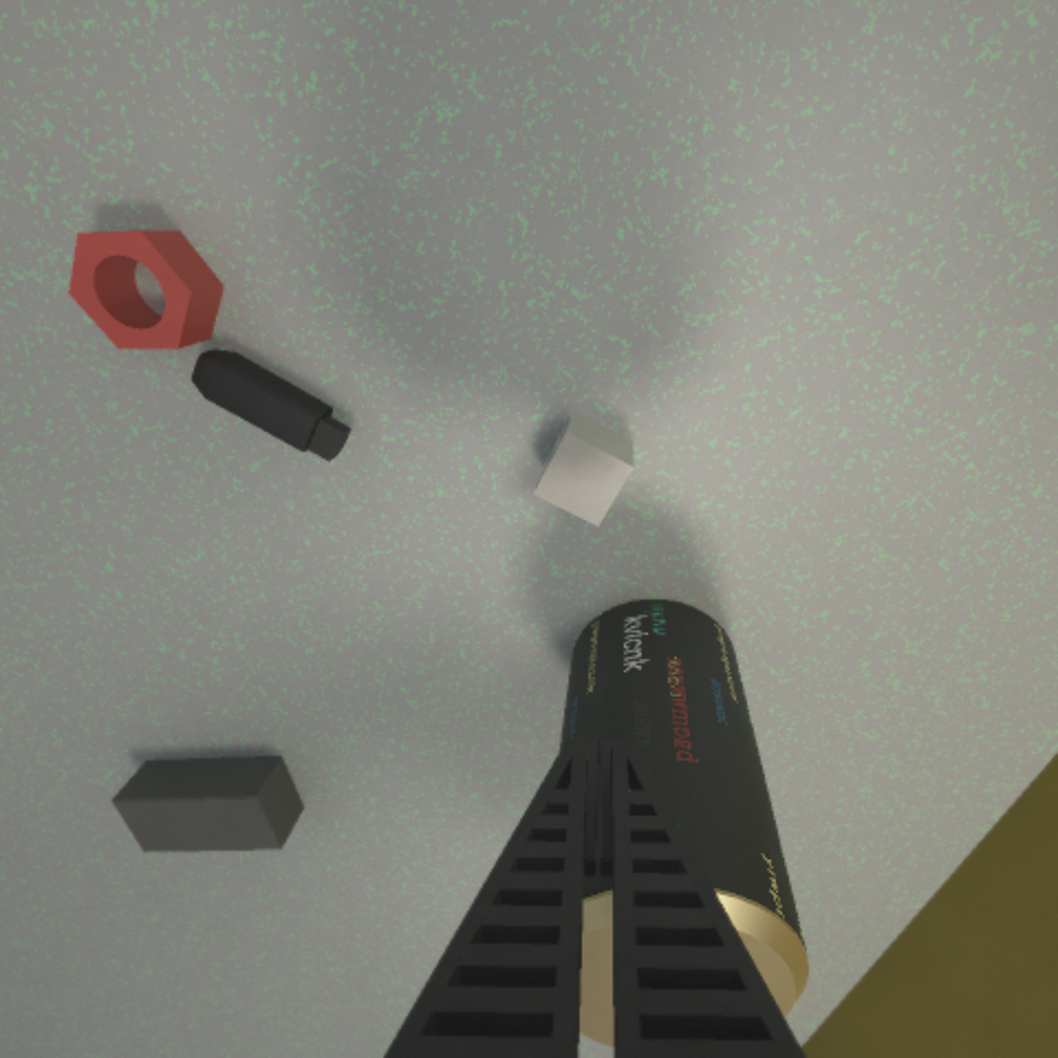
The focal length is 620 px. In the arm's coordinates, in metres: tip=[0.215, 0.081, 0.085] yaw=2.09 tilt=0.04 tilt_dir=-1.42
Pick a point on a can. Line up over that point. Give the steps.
Can: pixel (702, 772)
Spot straight below the gripper: (612, 522)
Error right in the picture ~ 0.026 m
Error up in the picture ~ -0.031 m
Picture right, in the arm's axes = (cos(yaw), sin(yaw)) = (cos(2.09), sin(2.09)) = (-0.496, 0.868)
Picture up, in the arm's axes = (-sin(yaw), cos(yaw)) = (-0.868, -0.496)
Move = error right * picture right + error up * picture up = 0.026 * (-0.496, 0.868) + (-0.031) * (-0.868, -0.496) = (0.014, 0.038) m
Goal = tip + move = (0.215, 0.081) + (0.014, 0.038) = (0.229, 0.119) m
Length of the move = sqrt(0.014**2 + 0.038**2) = 0.040 m
Lined up to begin with (within 0.02 m)? 0.040 >= 0.02, so no
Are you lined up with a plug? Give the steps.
Plug: pixel (270, 402)
Spot straight below the gripper: (612, 522)
Error right in the picture ~ -0.110 m
Error up in the picture ~ 0.046 m
Picture right, in the arm's axes = (cos(yaw), sin(yaw)) = (cos(2.09), sin(2.09)) = (-0.496, 0.868)
Picture up, in the arm's axes = (-sin(yaw), cos(yaw)) = (-0.868, -0.496)
Move = error right * picture right + error up * picture up = -0.110 * (-0.496, 0.868) + 0.046 * (-0.868, -0.496) = (0.015, -0.118) m
Goal = tip + move = (0.215, 0.081) + (0.015, -0.118) = (0.230, -0.037) m
Length of the move = sqrt(0.015**2 + (-0.118)**2) = 0.119 m
Lined up (within 0.02 m)? 0.119 >= 0.02, so no
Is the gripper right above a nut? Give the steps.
Nut: pixel (122, 296)
Spot straight below the gripper: (612, 522)
Error right in the picture ~ -0.151 m
Error up in the picture ~ 0.076 m
Picture right, in the arm's axes = (cos(yaw), sin(yaw)) = (cos(2.09), sin(2.09)) = (-0.496, 0.868)
Picture up, in the arm's axes = (-sin(yaw), cos(yaw)) = (-0.868, -0.496)
Move = error right * picture right + error up * picture up = -0.151 * (-0.496, 0.868) + 0.076 * (-0.868, -0.496) = (0.009, -0.169) m
Goal = tip + move = (0.215, 0.081) + (0.009, -0.169) = (0.224, -0.088) m
Length of the move = sqrt(0.009**2 + (-0.169)**2) = 0.169 m
Lined up (within 0.02 m)? 0.169 >= 0.02, so no
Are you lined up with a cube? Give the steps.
Cube: pixel (585, 468)
Spot straight below the gripper: (612, 522)
Error right in the picture ~ -0.008 m
Error up in the picture ~ 0.030 m
Picture right, in the arm's axes = (cos(yaw), sin(yaw)) = (cos(2.09), sin(2.09)) = (-0.496, 0.868)
Picture up, in the arm's axes = (-sin(yaw), cos(yaw)) = (-0.868, -0.496)
Move = error right * picture right + error up * picture up = -0.008 * (-0.496, 0.868) + 0.030 * (-0.868, -0.496) = (-0.022, -0.022) m
Goal = tip + move = (0.215, 0.081) + (-0.022, -0.022) = (0.193, 0.059) m
Length of the move = sqrt((-0.022)**2 + (-0.022)**2) = 0.031 m
Lined up (within 0.02 m)? 0.031 >= 0.02, so no
